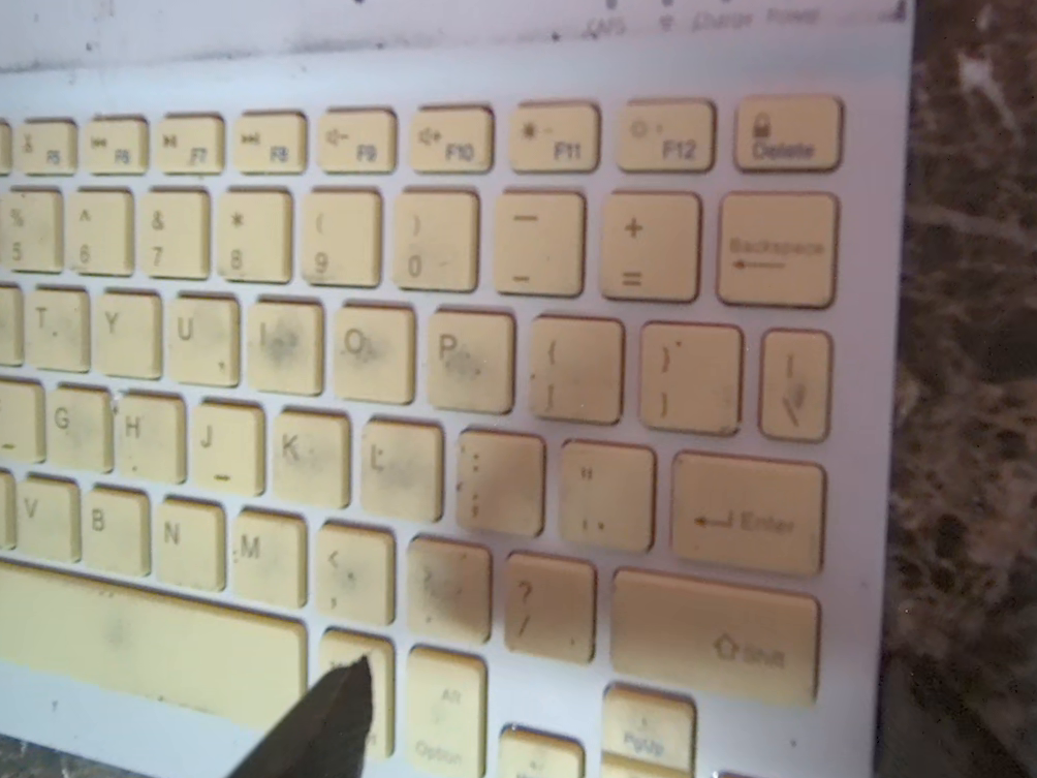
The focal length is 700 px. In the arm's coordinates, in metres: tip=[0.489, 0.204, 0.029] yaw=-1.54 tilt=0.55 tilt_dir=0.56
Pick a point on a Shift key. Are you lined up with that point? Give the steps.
Shift key: pixel (700, 635)
Going straight down, the gripper lands at: (634, 678)
Error right in the picture ≈ 0.010 m
Error up in the picture ≈ 0.008 m
Picture right, in the arm's axes = (cos(yaw), sin(yaw)) = (cos(-1.54), sin(-1.54)) = (0.031, -1.000)
Picture up, in the arm's axes = (-sin(yaw), cos(yaw)) = (1.000, 0.031)
Move = error right × picture right + error up × picture up = 0.010 × (0.031, -1.000) + 0.008 × (1.000, 0.031) = (0.008, -0.010) m
Goal = tip + move = (0.489, 0.204) + (0.008, -0.010) = (0.497, 0.194) m
Distance to move = √(0.008² + (-0.010)²) = 0.013 m
Lined up (within 0.02 m)? 0.013 < 0.02, so yes
